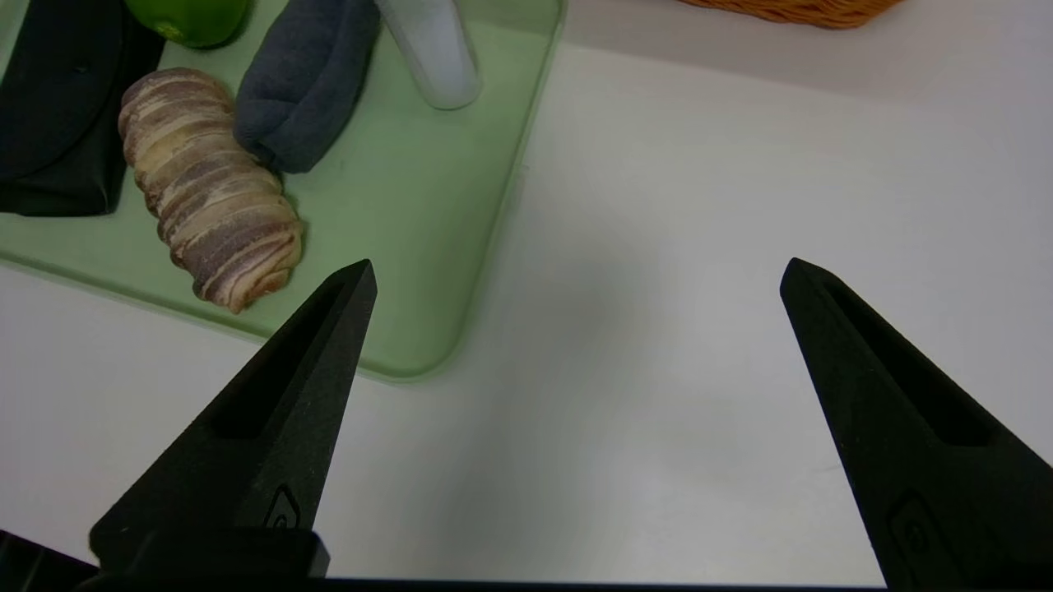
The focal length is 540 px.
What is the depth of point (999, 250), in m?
0.282
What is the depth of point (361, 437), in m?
0.293
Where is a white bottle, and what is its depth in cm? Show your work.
Position in the image: (433, 64)
Endpoints: (406, 59), (462, 31)
Span in the image = √((462 - 406)² + (59 - 31)²) = 63 px
Real span ≈ 3.3 cm
Distance = focal length · real span / span in the image = 540 · 3.3 / 63 = 28.3 cm
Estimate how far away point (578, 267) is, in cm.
30.1
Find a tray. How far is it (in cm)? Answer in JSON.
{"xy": [400, 196], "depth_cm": 31.8}
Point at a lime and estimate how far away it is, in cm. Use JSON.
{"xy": [202, 30], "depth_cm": 32.3}
